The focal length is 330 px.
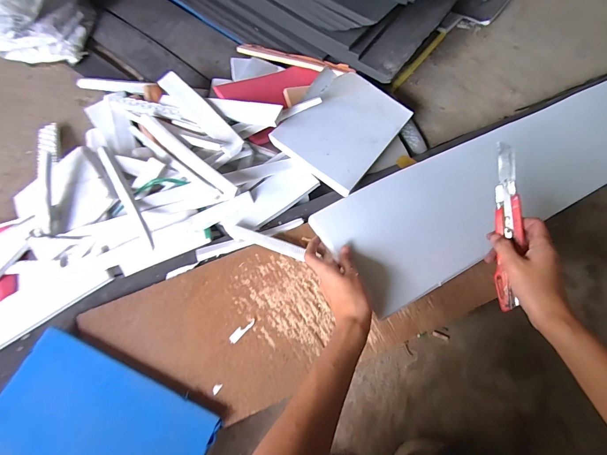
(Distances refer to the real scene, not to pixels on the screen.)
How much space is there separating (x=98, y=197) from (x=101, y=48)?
47.2 cm

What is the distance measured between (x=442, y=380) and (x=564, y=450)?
0.19 metres

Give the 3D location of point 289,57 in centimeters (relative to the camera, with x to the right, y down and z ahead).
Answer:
(-3.0, -36.9, 71.6)

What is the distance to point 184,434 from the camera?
422 millimetres

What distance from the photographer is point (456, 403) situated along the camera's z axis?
50.4 cm

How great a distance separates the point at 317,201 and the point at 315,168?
0.197 feet

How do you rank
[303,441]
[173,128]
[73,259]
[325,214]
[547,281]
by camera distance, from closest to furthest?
[303,441], [547,281], [325,214], [73,259], [173,128]

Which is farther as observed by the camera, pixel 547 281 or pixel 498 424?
pixel 498 424

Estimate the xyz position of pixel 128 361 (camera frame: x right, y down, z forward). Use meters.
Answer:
(-0.247, 0.189, 0.465)

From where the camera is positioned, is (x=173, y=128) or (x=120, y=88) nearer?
(x=173, y=128)

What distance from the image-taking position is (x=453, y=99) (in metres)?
0.71

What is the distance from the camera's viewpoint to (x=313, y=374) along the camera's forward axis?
30.9 centimetres

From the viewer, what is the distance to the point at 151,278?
529mm

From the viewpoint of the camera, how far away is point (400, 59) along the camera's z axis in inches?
23.89

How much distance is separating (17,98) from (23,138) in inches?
5.12

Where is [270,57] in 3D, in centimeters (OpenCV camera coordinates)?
(-7.2, -37.2, 71.9)

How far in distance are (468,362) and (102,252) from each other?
61.1 centimetres

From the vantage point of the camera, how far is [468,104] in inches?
27.70

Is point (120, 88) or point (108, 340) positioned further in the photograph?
point (120, 88)

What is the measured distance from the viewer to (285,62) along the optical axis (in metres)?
0.71

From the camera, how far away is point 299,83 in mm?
671

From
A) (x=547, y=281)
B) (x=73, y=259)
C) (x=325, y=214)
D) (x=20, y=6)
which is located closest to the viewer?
(x=547, y=281)

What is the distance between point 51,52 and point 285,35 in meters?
0.54
